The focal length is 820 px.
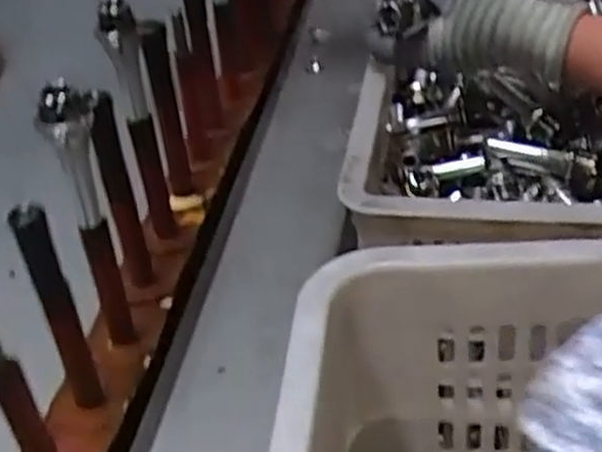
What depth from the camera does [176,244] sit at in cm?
61.3

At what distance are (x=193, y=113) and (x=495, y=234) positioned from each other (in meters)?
0.332

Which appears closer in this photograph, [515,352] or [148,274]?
[515,352]

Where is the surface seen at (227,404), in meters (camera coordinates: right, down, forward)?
(-0.046, 0.111, 0.511)

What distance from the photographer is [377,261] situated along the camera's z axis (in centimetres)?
41.7

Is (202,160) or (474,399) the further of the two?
(202,160)

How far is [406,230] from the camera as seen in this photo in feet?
1.675

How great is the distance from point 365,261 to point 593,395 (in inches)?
6.35

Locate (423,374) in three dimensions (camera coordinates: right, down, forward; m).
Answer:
(0.070, 0.085, 0.464)

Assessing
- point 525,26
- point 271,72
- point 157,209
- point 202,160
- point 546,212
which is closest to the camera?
point 546,212

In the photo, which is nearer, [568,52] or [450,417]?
[450,417]

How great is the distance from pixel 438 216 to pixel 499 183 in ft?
0.476

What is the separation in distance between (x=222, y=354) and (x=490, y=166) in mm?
268

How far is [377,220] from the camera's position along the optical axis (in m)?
0.510

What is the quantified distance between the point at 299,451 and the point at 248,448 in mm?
161

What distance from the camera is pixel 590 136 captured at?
0.624m

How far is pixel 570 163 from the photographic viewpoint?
0.610m

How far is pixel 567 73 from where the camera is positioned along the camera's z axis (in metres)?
0.577

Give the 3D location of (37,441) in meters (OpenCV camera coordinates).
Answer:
(-0.136, 0.111, 0.428)

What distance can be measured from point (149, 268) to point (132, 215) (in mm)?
40

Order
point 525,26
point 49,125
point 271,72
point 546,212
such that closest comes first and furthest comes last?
point 49,125 → point 546,212 → point 525,26 → point 271,72

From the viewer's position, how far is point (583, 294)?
41.5 centimetres

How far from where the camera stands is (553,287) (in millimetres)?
415
